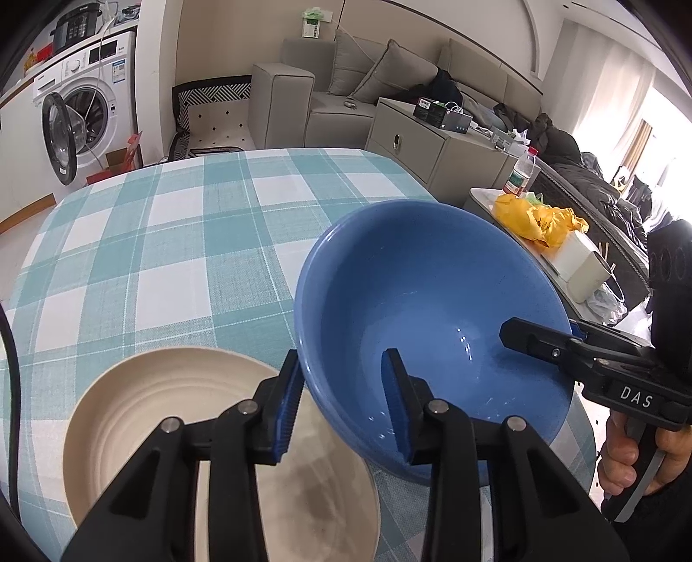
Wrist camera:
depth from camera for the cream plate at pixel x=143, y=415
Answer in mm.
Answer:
128
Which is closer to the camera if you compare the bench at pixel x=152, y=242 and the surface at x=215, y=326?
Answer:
surface at x=215, y=326
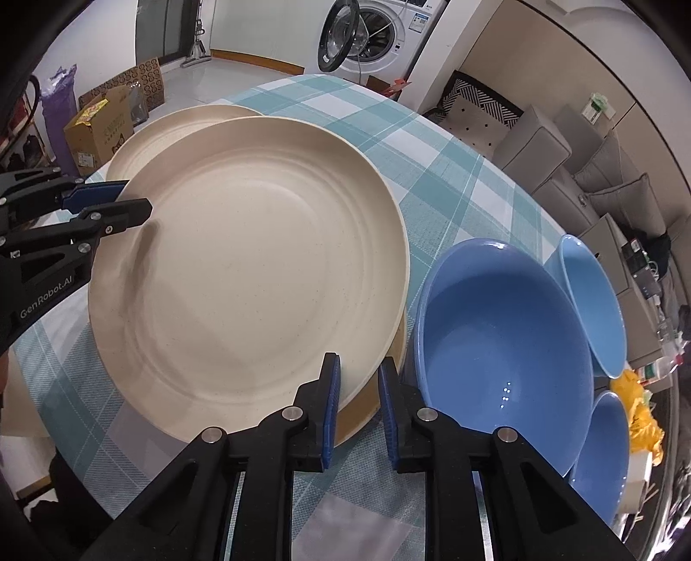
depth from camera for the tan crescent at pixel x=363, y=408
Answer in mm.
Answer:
138
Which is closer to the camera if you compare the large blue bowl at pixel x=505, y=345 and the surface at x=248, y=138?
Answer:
surface at x=248, y=138
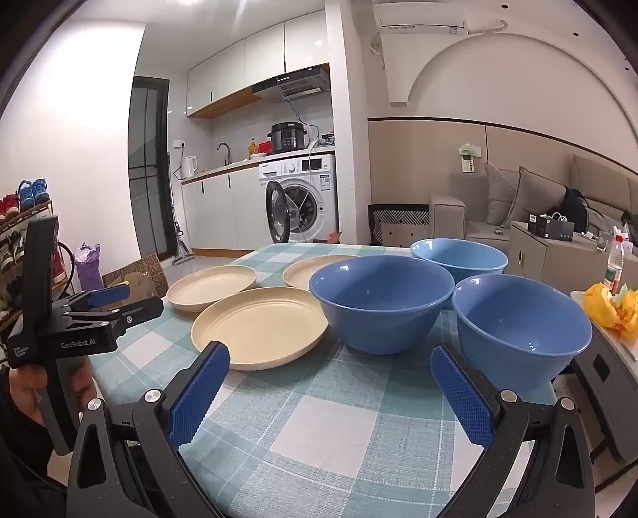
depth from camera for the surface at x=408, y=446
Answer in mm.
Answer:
157
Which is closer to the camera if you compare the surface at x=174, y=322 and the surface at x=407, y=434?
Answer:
surface at x=407, y=434
